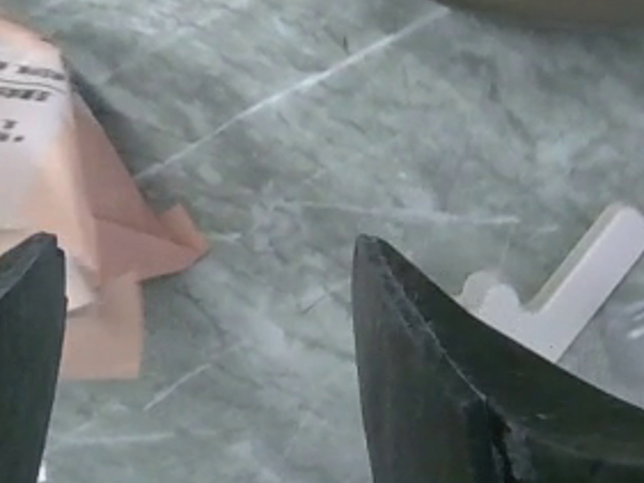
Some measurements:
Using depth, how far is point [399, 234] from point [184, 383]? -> The distance is about 0.101 m.
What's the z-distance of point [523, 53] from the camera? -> About 0.348 m from the camera.
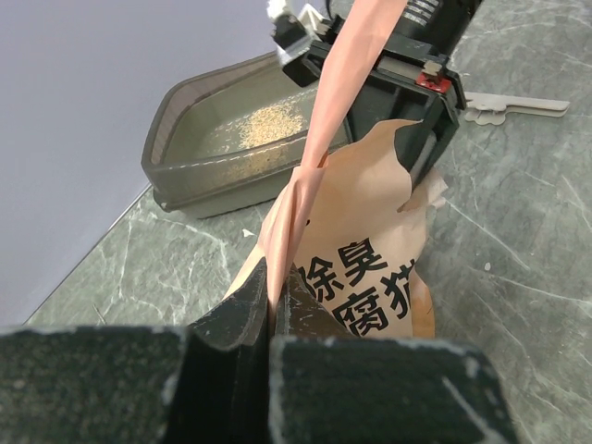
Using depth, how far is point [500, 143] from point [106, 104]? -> The distance is about 0.605 m.
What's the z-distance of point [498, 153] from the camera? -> About 0.394 m from the camera.
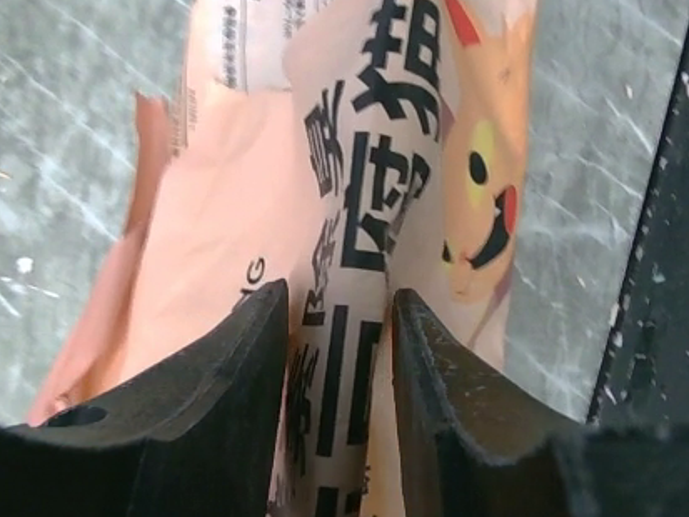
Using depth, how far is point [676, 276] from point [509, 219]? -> The distance is about 0.123 m.
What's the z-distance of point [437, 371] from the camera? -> About 0.095 m from the camera.
